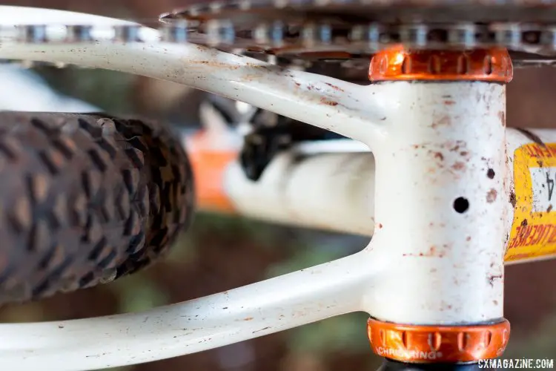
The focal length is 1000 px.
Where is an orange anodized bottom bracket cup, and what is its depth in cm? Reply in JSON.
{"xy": [441, 64], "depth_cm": 28.7}
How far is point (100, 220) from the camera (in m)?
0.29
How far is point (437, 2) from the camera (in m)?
0.26
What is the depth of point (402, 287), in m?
0.29
